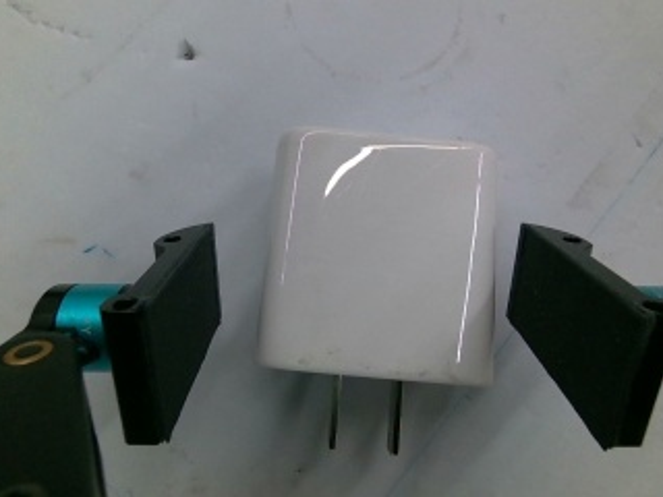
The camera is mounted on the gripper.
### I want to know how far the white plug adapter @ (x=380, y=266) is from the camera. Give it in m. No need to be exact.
0.09m.

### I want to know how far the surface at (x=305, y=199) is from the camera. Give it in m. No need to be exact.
0.09m.

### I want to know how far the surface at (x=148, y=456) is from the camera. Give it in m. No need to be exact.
0.10m.

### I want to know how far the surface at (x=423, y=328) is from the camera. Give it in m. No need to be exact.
0.09m.

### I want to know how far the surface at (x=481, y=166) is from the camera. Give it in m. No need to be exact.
0.09m.

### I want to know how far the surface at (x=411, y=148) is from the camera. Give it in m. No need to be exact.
0.09m.

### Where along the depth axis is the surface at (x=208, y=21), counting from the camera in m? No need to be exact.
0.12m.

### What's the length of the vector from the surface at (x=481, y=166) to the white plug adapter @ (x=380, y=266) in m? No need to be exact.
0.03m.

